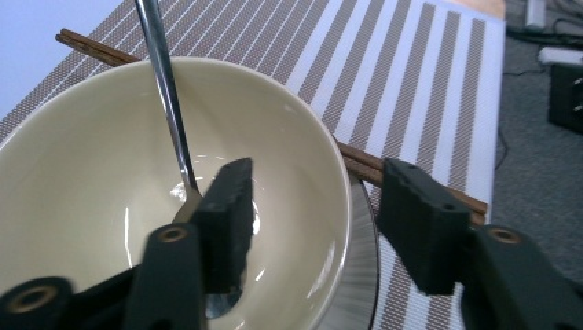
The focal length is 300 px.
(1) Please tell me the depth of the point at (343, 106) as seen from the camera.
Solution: 21.1 centimetres, roughly.
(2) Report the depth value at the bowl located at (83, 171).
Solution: 14.2 centimetres, roughly.
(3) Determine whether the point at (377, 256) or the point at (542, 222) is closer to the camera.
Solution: The point at (377, 256) is the nearer one.
